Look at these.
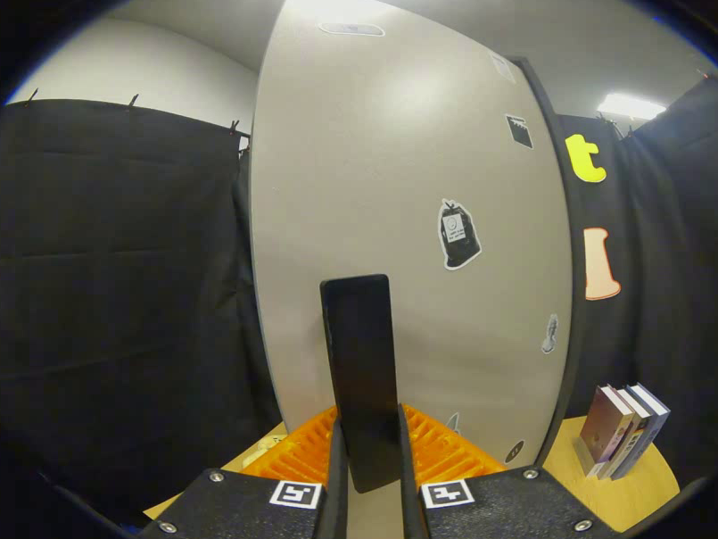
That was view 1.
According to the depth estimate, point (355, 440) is 4.9 inches from the camera.
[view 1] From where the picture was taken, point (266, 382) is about 42.3 inches away.
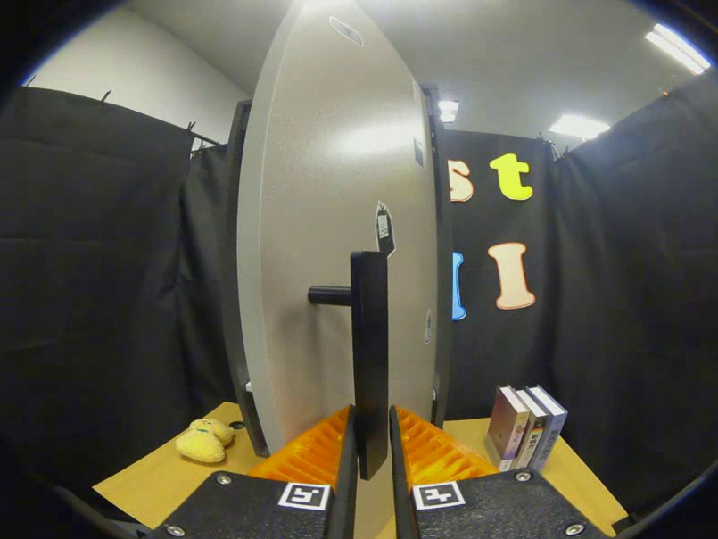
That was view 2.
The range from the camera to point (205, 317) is 39.4 inches.
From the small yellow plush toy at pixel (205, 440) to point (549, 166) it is 65.4 inches.
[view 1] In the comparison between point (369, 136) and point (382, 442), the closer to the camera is point (382, 442).
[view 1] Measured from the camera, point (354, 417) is 5.0 inches away.
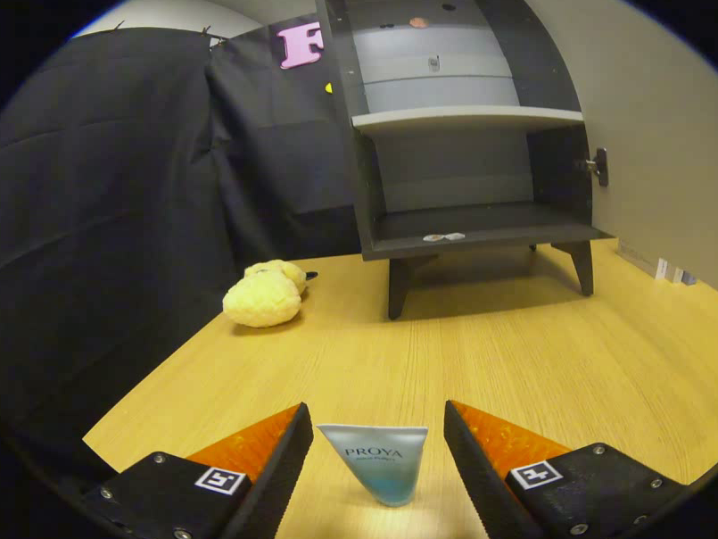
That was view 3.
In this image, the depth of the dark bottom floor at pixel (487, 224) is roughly 16.8 inches.
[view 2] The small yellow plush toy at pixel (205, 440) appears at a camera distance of 20.2 inches.
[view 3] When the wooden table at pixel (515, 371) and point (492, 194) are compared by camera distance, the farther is point (492, 194).
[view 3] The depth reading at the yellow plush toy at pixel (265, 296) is 17.6 inches.
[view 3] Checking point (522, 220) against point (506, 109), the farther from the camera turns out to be point (522, 220).
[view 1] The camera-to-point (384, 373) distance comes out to 5.4 inches.
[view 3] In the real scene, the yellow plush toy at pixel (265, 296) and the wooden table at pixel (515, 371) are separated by 14.9 inches, point to point.
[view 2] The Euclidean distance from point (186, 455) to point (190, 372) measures 21.4 inches.
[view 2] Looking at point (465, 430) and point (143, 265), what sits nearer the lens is point (465, 430).
